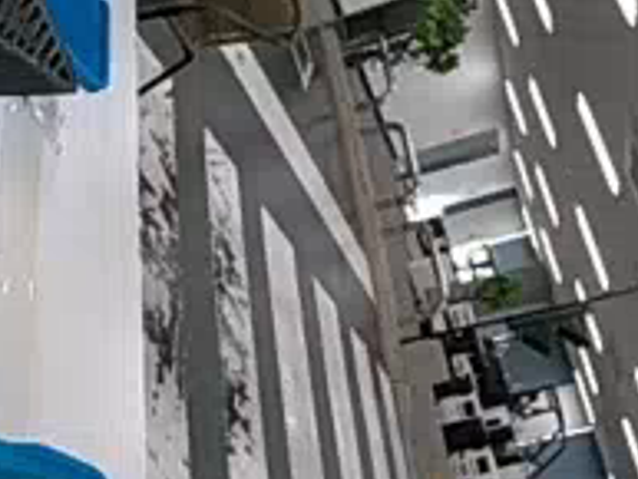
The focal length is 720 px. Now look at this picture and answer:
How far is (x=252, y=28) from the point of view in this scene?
8.114ft

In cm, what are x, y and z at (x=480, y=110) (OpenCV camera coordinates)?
(181.5, -143.6, 809.0)

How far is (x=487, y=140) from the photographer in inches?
318.88

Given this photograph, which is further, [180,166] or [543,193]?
[543,193]

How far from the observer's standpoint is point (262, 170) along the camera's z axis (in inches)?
175.18

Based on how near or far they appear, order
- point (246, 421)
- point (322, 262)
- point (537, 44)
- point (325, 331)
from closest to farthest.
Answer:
point (246, 421) < point (325, 331) < point (322, 262) < point (537, 44)

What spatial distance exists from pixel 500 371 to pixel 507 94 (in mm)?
3567

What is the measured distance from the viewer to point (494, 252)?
27.288ft

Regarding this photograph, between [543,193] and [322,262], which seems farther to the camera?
[543,193]

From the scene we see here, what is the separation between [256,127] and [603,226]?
466.3 centimetres

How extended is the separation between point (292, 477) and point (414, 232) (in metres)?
5.181

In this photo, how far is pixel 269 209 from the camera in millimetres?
4355

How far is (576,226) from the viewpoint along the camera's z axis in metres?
7.895

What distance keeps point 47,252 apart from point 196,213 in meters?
2.564

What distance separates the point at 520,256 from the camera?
27.122 feet

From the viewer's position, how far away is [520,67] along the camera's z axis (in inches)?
293.18

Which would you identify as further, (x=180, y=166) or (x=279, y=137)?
(x=279, y=137)

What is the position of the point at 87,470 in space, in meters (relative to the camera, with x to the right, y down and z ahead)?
(-0.135, 0.135, 0.412)

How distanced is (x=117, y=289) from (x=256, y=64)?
15.361ft

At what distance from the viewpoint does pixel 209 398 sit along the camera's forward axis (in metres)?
2.701

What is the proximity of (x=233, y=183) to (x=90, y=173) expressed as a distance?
307.8 cm

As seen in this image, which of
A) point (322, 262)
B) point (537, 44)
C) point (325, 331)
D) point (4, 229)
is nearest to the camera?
point (4, 229)

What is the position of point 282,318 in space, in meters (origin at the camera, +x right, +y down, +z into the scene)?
(-0.198, 0.440, 3.949)
